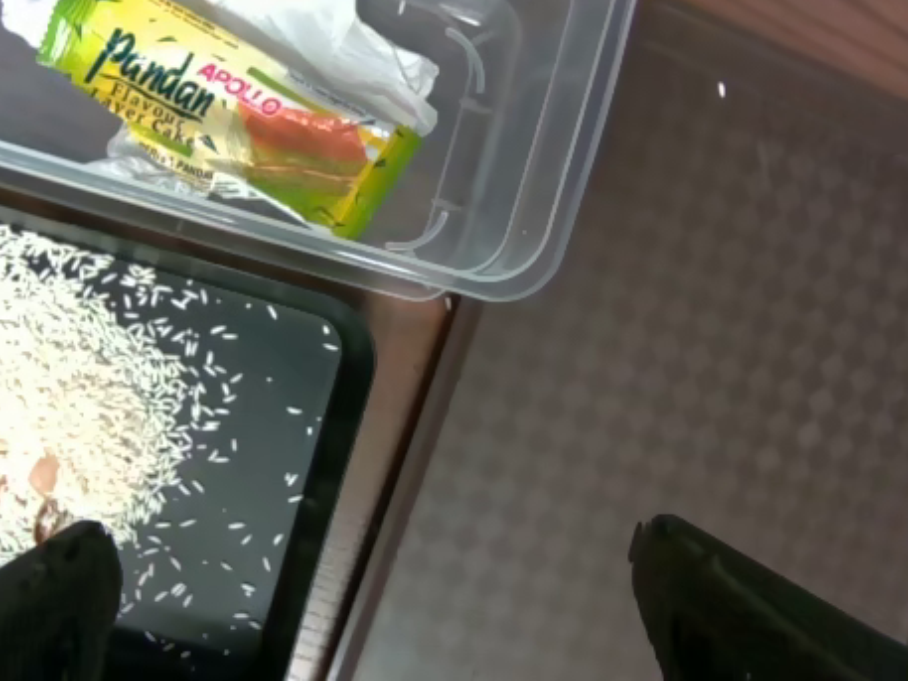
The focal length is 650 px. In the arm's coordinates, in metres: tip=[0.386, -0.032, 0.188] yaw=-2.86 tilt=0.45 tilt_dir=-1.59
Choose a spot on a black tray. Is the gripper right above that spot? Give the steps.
Black tray: pixel (302, 388)
Spot straight below the gripper: (306, 388)
Gap right in the image ~ -0.001 m
Gap up in the image ~ 0.000 m
Image right, in the arm's axes = (cos(yaw), sin(yaw)) = (cos(-2.86), sin(-2.86)) = (-0.961, -0.278)
Image up, in the arm's axes = (-sin(yaw), cos(yaw)) = (0.278, -0.961)
Move = gap right * image right + gap up * image up = -0.001 * (-0.961, -0.278) + 0.000 * (0.278, -0.961) = (0.001, 0.000) m
Goal = tip + move = (0.386, -0.032) + (0.001, 0.000) = (0.387, -0.032) m
Length of the move = sqrt(0.001**2 + 0.000**2) = 0.001 m
Lined up (within 0.02 m)? 0.001 < 0.02, so yes
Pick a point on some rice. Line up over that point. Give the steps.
Rice: pixel (10, 404)
Spot straight below the gripper: (306, 388)
Gap right in the image ~ -0.124 m
Gap up in the image ~ -0.006 m
Image right, in the arm's axes = (cos(yaw), sin(yaw)) = (cos(-2.86), sin(-2.86)) = (-0.961, -0.278)
Image up, in the arm's axes = (-sin(yaw), cos(yaw)) = (0.278, -0.961)
Move = gap right * image right + gap up * image up = -0.124 * (-0.961, -0.278) + (-0.006) * (0.278, -0.961) = (0.117, 0.040) m
Goal = tip + move = (0.386, -0.032) + (0.117, 0.040) = (0.503, 0.008) m
Length of the move = sqrt(0.117**2 + 0.040**2) = 0.124 m
Lined up already (within 0.02 m)? 0.124 >= 0.02, so no
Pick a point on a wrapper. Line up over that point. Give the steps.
Wrapper: pixel (229, 106)
Spot straight below the gripper: (306, 388)
Gap right in the image ~ -0.031 m
Gap up in the image ~ 0.113 m
Image right, in the arm's axes = (cos(yaw), sin(yaw)) = (cos(-2.86), sin(-2.86)) = (-0.961, -0.278)
Image up, in the arm's axes = (-sin(yaw), cos(yaw)) = (0.278, -0.961)
Move = gap right * image right + gap up * image up = -0.031 * (-0.961, -0.278) + 0.113 * (0.278, -0.961) = (0.061, -0.100) m
Goal = tip + move = (0.386, -0.032) + (0.061, -0.100) = (0.447, -0.132) m
Length of the move = sqrt(0.061**2 + (-0.100)**2) = 0.117 m
Lined up already (within 0.02 m)? 0.117 >= 0.02, so no
